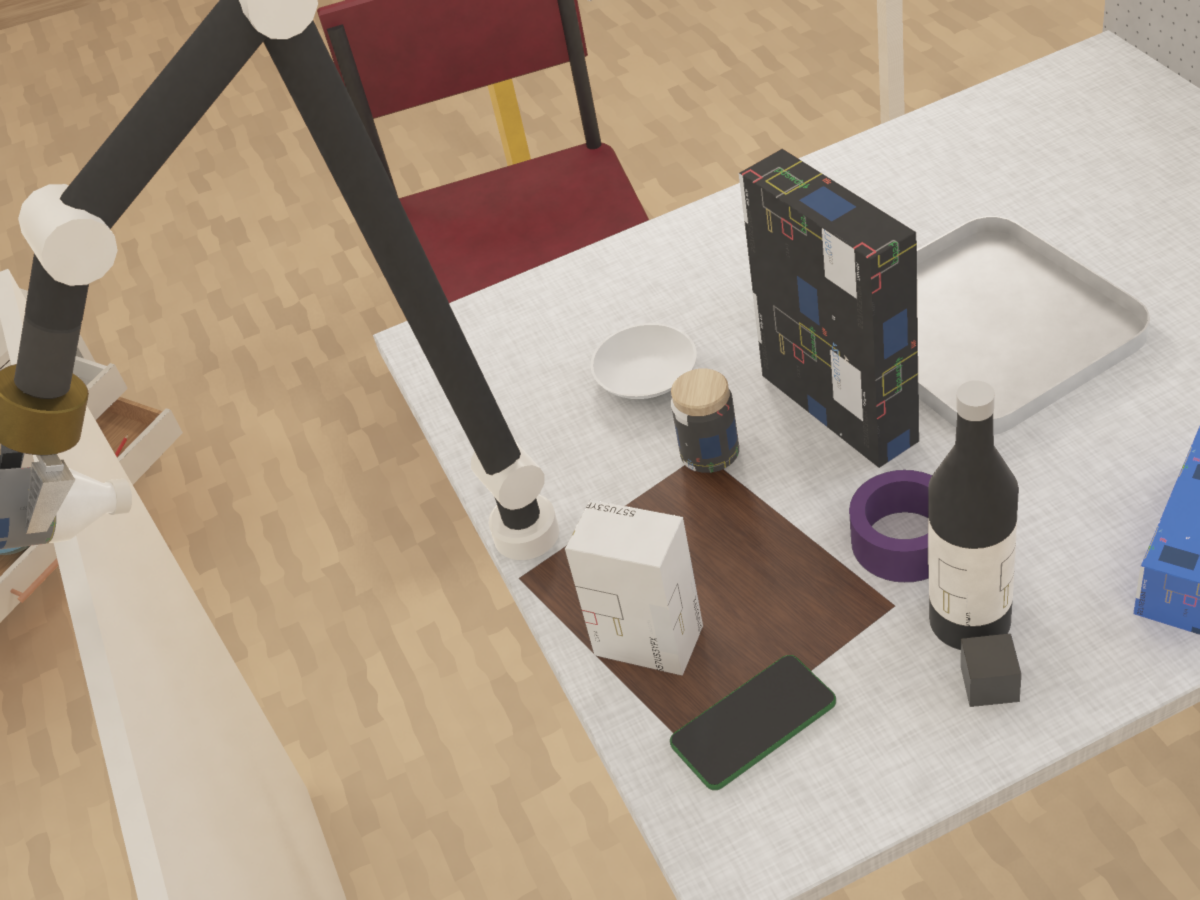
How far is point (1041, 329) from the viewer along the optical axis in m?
1.66

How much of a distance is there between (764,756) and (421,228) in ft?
4.89

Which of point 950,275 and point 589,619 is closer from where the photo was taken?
point 589,619

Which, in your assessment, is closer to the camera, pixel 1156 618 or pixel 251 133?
pixel 1156 618

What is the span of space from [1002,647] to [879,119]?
2.27 meters

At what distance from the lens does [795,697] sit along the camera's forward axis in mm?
1368

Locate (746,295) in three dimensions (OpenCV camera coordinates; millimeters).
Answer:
(177, -187, 1786)

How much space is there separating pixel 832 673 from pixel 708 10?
279.5cm

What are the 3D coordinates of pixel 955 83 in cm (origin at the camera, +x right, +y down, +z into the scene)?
(82.6, -85.1, 342.7)

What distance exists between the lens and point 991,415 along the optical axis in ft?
3.94

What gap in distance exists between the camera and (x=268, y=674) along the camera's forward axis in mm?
2542

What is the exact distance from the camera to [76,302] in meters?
1.10

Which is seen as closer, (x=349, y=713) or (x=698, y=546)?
(x=698, y=546)

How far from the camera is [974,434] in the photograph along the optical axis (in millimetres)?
1208

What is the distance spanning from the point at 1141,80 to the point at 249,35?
1.33 metres

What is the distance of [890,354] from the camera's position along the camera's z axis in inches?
57.37

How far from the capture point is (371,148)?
1.19 metres
